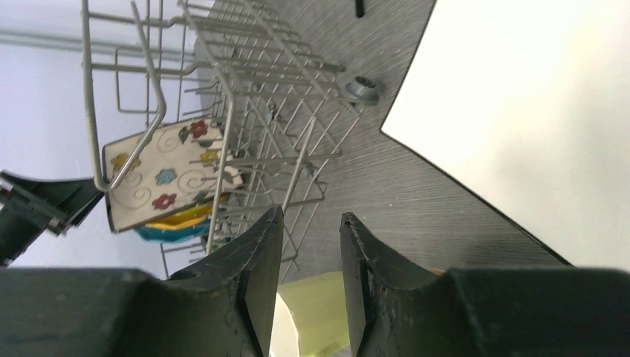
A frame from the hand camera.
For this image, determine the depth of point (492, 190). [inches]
9.5 in
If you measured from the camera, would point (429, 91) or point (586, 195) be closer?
Point (586, 195)
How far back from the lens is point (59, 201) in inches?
18.0 in
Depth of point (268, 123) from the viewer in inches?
21.1 in
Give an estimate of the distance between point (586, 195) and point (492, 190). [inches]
2.3 in
